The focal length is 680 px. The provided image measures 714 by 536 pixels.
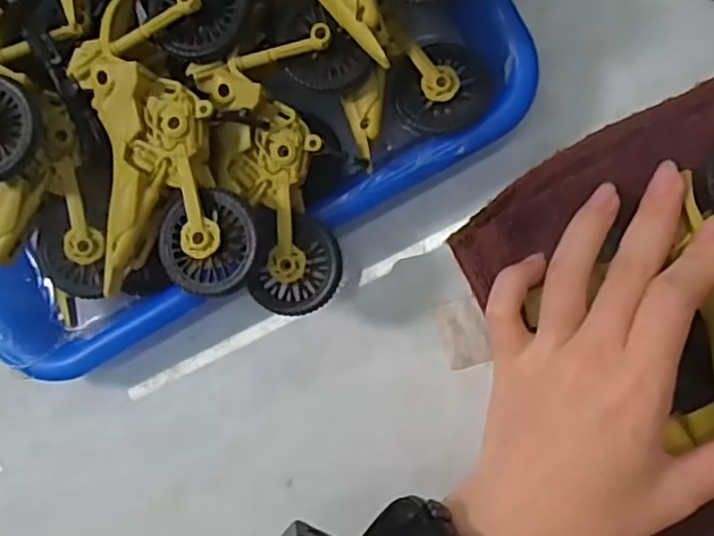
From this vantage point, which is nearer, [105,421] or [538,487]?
[538,487]

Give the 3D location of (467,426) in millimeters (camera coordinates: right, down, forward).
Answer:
(48, 69, 290)

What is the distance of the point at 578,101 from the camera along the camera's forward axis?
28.6 centimetres

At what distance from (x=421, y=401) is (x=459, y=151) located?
0.354ft

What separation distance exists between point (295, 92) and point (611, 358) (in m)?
0.152

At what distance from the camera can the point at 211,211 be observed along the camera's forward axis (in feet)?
0.801

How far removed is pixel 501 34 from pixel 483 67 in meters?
0.015

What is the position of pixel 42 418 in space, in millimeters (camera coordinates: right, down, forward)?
(-138, 67, 306)

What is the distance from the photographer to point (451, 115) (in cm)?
26.7

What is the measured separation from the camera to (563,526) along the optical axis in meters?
0.231

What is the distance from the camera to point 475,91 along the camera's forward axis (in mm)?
266

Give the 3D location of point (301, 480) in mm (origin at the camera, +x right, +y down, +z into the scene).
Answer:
(-24, 94, 298)

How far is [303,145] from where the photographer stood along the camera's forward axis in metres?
0.258

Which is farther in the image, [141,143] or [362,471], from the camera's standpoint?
[362,471]

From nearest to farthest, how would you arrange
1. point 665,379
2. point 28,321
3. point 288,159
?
1. point 665,379
2. point 288,159
3. point 28,321

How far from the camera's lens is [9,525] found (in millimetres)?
307

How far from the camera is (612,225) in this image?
263 millimetres

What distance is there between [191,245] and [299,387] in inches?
3.46

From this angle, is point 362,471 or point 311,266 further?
point 362,471

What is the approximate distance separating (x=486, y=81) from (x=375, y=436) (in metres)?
0.156

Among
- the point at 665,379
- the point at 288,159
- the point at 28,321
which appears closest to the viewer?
the point at 665,379

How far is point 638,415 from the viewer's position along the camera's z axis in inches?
9.05

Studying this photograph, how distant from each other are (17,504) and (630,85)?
0.324 m
